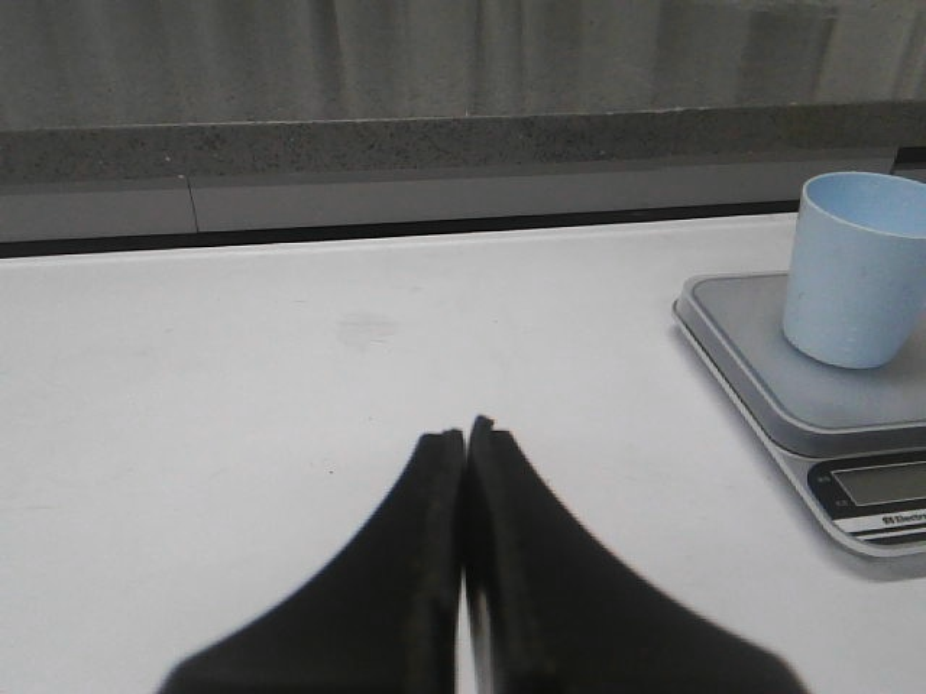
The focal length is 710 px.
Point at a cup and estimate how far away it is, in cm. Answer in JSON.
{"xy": [857, 281], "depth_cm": 33.6}
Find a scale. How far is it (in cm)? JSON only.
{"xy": [844, 430], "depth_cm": 33.4}
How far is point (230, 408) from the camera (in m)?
0.391
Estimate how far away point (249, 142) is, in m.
0.505
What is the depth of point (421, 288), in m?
0.503
